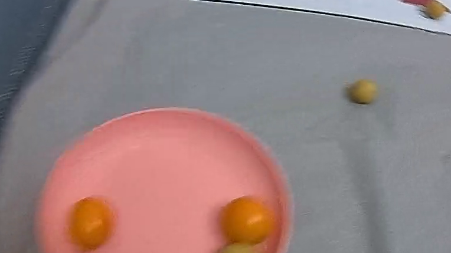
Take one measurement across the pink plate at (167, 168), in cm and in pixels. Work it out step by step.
Real size ≈ 20.6 cm
Edges: (36, 220), (289, 191)
Apparent size = √((289 - 36)² + (220 - 191)²) = 255 px
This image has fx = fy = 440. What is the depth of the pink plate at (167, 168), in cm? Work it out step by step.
Depth = focal length · real size / apparent size = 440 · 20.6 / 255 = 35.5 cm
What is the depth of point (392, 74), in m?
0.476
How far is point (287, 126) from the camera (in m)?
0.428
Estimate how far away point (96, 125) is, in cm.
39.9
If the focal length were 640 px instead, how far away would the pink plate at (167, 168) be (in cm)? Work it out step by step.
Depth = focal length · real size / apparent size = 640 · 20.6 / 255 = 51.7 cm
